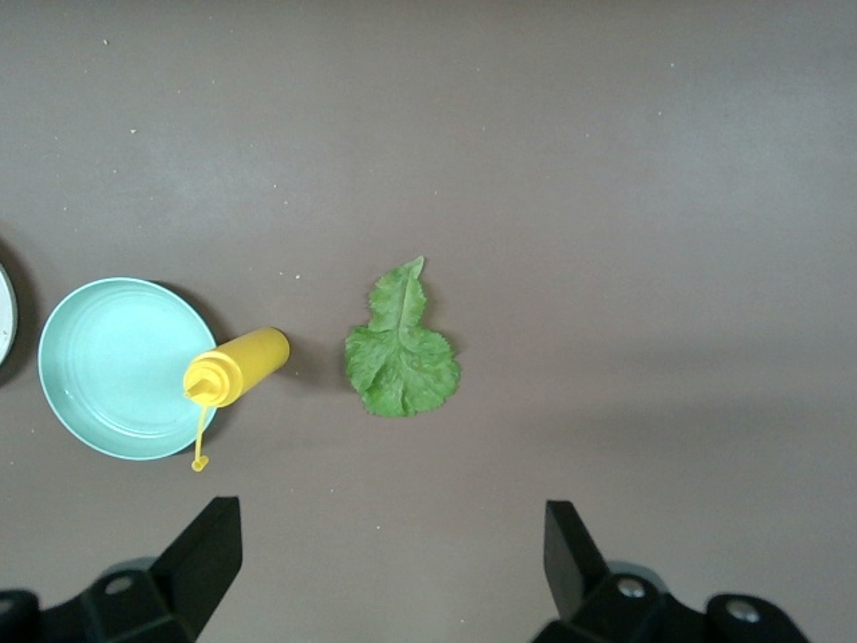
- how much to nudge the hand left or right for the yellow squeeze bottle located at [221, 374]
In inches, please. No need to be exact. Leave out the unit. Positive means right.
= -6
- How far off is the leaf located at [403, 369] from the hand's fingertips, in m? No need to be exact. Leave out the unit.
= 0.38
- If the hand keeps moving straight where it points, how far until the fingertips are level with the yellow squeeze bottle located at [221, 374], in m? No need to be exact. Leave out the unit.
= 0.25
